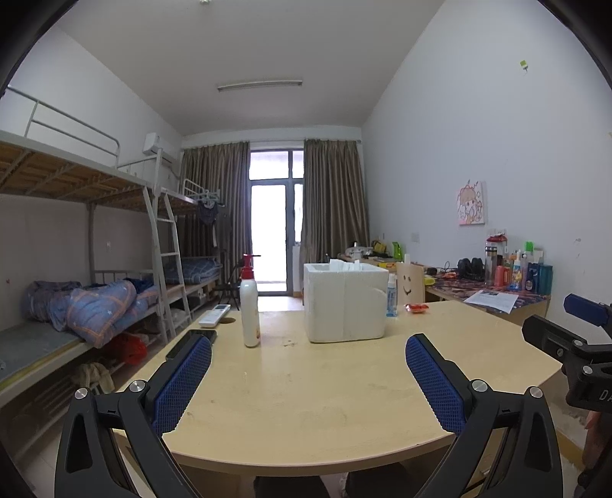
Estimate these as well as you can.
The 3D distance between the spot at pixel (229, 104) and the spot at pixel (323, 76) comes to 1.51 metres.
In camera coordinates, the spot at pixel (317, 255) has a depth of 3.86 metres.
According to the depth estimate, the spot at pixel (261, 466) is 0.18 metres from the camera.
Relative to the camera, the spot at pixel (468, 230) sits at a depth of 1.42 metres.
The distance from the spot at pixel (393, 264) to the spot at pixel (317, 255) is 1.97 metres.
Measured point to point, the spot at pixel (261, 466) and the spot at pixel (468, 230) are 1.80 metres apart.
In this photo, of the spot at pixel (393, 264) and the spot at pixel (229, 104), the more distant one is the spot at pixel (229, 104).
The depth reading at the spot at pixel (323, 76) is 2.33 metres.
